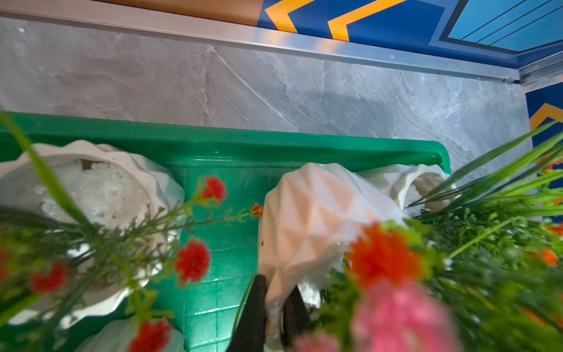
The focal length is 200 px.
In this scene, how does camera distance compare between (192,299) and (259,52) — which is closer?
(192,299)

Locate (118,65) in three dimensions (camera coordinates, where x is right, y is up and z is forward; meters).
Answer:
(-0.144, 0.092, 0.180)

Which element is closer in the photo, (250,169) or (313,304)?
(313,304)

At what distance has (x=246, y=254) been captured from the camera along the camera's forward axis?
20.1cm

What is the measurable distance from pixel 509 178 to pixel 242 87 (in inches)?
8.97

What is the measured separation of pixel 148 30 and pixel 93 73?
0.065 metres

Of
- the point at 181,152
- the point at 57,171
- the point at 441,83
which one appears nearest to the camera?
the point at 57,171

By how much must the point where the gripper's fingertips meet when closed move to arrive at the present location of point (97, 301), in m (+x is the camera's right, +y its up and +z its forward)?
(-0.090, -0.010, 0.004)

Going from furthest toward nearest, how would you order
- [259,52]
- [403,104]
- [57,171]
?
[403,104], [259,52], [57,171]

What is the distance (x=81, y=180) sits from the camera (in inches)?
4.65

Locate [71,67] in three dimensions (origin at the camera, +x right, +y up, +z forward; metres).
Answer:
(-0.176, 0.086, 0.170)

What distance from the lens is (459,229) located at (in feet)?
0.486

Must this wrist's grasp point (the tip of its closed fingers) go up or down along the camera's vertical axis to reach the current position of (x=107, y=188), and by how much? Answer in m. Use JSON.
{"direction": "up", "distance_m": 0.042}

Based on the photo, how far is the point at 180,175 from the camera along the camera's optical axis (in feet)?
0.611

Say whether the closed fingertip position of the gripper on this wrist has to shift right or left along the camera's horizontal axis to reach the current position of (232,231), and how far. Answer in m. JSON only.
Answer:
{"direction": "left", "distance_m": 0.044}

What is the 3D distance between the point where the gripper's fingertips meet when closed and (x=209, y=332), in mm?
141

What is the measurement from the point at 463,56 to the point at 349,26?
259mm

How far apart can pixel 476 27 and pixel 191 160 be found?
42.9 cm

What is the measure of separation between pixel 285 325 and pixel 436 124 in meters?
0.355

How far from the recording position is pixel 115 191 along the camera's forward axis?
0.396 ft

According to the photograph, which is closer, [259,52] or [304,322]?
[304,322]

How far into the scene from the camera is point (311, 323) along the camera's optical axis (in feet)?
0.215

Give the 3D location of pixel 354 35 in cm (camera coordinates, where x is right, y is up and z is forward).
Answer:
(11.1, 18.3, 28.0)

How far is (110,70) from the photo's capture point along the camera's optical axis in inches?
7.01

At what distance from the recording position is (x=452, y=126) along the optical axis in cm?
31.2

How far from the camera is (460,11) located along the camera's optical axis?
10.01 inches

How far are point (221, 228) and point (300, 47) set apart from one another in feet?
0.756
